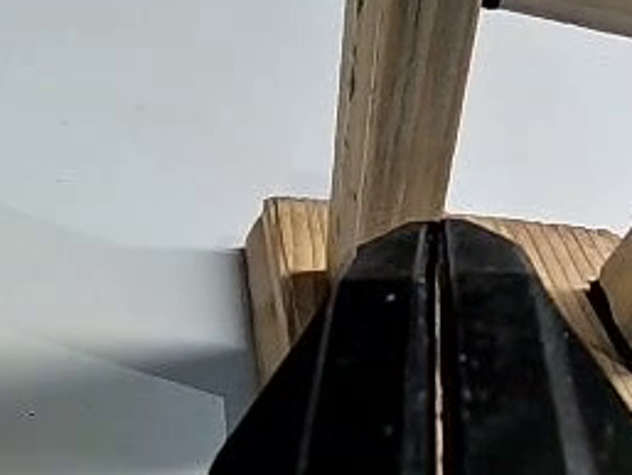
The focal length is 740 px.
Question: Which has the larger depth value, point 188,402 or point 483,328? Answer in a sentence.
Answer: It would be point 188,402.

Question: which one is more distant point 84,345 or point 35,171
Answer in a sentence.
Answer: Point 35,171 sits farther back.

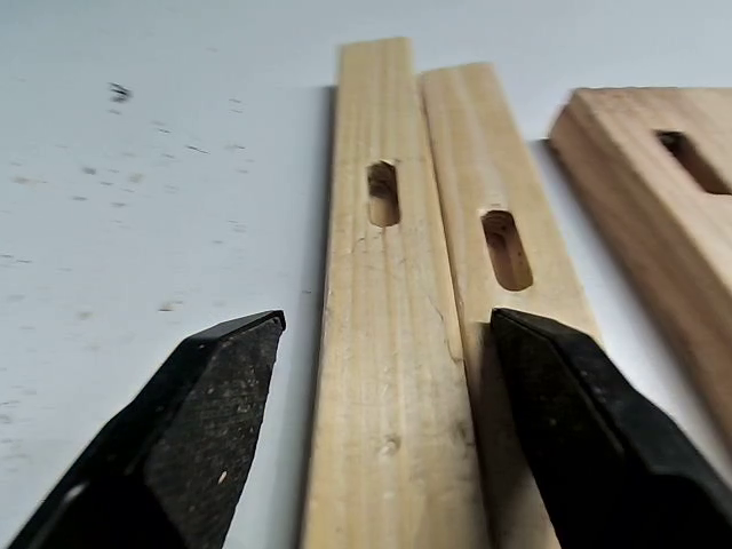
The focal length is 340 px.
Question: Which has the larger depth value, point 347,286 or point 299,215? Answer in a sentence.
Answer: It would be point 299,215.

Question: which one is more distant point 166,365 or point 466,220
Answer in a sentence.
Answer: Point 466,220 sits farther back.

